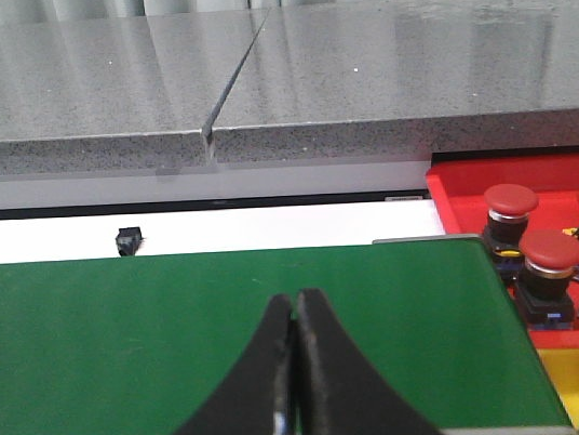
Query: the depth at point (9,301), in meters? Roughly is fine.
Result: 0.36 meters from the camera.
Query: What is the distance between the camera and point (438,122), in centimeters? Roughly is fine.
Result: Roughly 50 centimeters from the viewpoint.
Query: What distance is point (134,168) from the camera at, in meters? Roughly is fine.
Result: The camera is 0.54 meters from point (134,168).
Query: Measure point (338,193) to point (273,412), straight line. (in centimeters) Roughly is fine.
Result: Somewhere around 50 centimeters.
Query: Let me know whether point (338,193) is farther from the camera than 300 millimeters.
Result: yep
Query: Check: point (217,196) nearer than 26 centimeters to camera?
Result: nope
